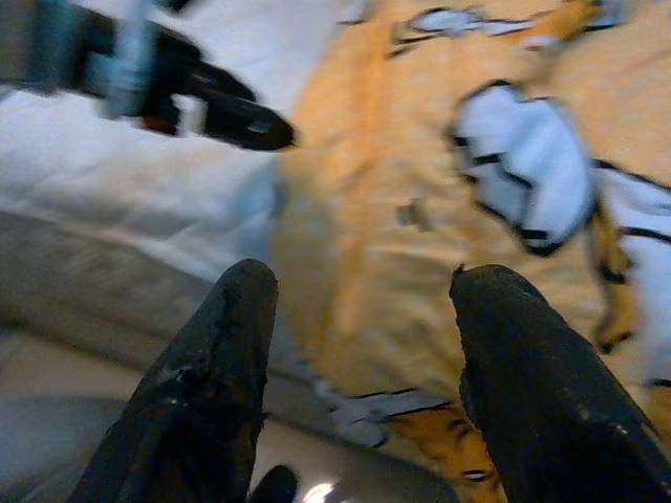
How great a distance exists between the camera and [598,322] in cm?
27.1

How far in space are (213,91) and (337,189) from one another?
0.13 meters

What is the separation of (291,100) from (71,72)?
238mm

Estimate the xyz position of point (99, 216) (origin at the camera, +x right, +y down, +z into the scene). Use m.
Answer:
(-0.272, -0.035, 0.481)

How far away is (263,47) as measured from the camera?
502 millimetres

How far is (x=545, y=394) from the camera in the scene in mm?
62

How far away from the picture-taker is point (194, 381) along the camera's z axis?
6.1 cm

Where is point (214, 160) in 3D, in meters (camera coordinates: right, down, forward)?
(-0.118, -0.085, 0.411)

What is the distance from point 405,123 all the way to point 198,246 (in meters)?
0.25

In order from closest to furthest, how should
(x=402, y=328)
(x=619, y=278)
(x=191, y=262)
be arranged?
(x=619, y=278) → (x=402, y=328) → (x=191, y=262)

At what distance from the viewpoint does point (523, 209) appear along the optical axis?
0.896 feet

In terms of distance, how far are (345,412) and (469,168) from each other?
30.6 cm

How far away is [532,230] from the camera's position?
0.896 feet

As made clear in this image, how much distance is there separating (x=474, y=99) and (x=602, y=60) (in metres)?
0.13

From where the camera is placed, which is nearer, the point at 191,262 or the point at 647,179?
the point at 647,179

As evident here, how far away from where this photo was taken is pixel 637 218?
26.5 centimetres

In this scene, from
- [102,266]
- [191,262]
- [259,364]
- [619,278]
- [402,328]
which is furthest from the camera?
[102,266]

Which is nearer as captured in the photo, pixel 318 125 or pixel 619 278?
pixel 619 278

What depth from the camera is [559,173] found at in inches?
10.57

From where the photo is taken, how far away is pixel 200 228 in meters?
0.42

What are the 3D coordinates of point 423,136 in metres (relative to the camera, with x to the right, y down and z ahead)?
(0.064, -0.079, 0.300)

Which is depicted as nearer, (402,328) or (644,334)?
(644,334)

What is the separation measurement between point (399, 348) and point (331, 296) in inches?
2.85
